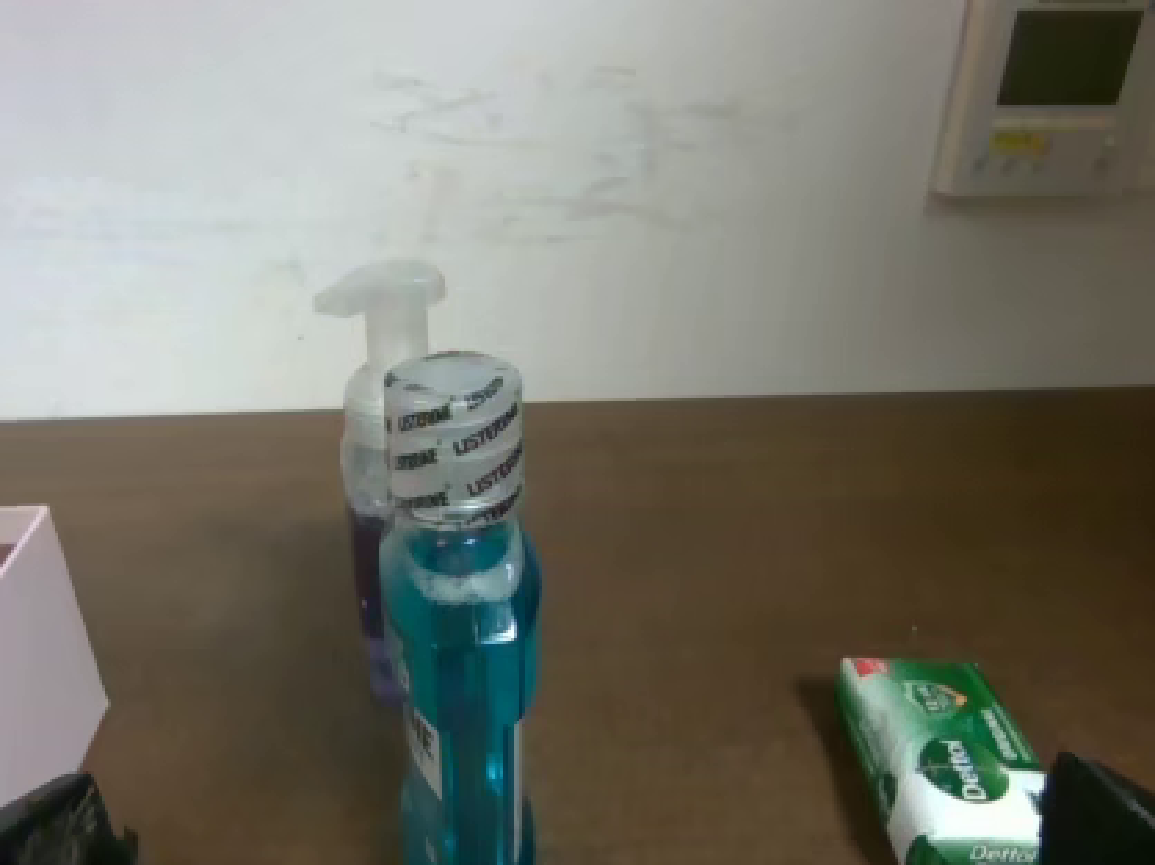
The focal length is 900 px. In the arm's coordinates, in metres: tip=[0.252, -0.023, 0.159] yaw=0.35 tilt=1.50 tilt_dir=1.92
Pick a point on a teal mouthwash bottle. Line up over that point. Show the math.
Teal mouthwash bottle: at (457, 554)
Where the gripper would land: below the image
Error right in the image ≈ -0.018 m
Error up in the image ≈ 0.107 m
Image right, in the arm's axes = (cos(yaw), sin(yaw)) = (cos(0.35), sin(0.35)) = (0.939, 0.343)
Image up, in the arm's axes = (-sin(yaw), cos(yaw)) = (-0.343, 0.939)
Move = error right × image right + error up × image up = -0.018 × (0.939, 0.343) + 0.107 × (-0.343, 0.939) = (-0.054, 0.094) m
New position = tip + move = (0.252, -0.023) + (-0.054, 0.094) = (0.198, 0.071) m
Distance to move = √((-0.054)² + 0.094²) = 0.108 m
Lined up before the move (within 0.02 m)? 0.108 ≥ 0.02, so no
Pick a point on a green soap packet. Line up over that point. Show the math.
Green soap packet: at (954, 772)
Where the gripper would land: below the image
Error right in the image ≈ 0.135 m
Error up in the image ≈ 0.146 m
Image right, in the arm's axes = (cos(yaw), sin(yaw)) = (cos(0.35), sin(0.35)) = (0.939, 0.343)
Image up, in the arm's axes = (-sin(yaw), cos(yaw)) = (-0.343, 0.939)
Move = error right × image right + error up × image up = 0.135 × (0.939, 0.343) + 0.146 × (-0.343, 0.939) = (0.077, 0.183) m
New position = tip + move = (0.252, -0.023) + (0.077, 0.183) = (0.329, 0.160) m
Distance to move = √(0.077² + 0.183²) = 0.199 m
Lined up before the move (within 0.02 m)? 0.199 ≥ 0.02, so no
